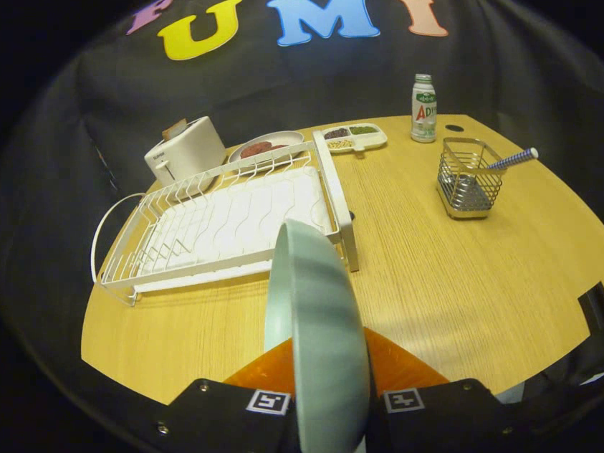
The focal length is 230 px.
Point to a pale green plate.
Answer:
(317, 331)

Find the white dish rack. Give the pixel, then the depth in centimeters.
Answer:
(219, 221), 41.6 centimeters

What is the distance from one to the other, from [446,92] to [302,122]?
58.3cm

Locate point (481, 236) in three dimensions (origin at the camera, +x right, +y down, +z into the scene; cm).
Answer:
(23.1, 1.1, 24.1)

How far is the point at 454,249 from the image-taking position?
9.57 inches

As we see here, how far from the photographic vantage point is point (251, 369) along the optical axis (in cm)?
8.6

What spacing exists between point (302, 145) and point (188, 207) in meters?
0.293

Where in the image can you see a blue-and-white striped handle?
(512,158)

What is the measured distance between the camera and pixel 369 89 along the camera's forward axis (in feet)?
2.247

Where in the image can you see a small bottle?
(423, 109)

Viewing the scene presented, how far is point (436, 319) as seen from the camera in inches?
7.43

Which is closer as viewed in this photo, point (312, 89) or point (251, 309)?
point (251, 309)

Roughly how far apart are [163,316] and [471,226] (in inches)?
19.26

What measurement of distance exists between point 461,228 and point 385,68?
2.478 ft

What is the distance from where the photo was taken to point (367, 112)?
29.63 inches

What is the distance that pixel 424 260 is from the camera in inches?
9.71

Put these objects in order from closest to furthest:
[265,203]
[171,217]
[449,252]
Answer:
[449,252], [265,203], [171,217]

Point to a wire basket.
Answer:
[466,181]

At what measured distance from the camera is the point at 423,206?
1.039 ft

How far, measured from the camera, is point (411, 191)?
34.9 cm

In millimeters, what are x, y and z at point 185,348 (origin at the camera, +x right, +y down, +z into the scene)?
(-167, 182, 249)

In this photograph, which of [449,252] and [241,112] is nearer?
[449,252]

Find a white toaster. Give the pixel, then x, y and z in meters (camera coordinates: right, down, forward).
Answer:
(185, 150), at (-0.259, -0.188, 0.441)
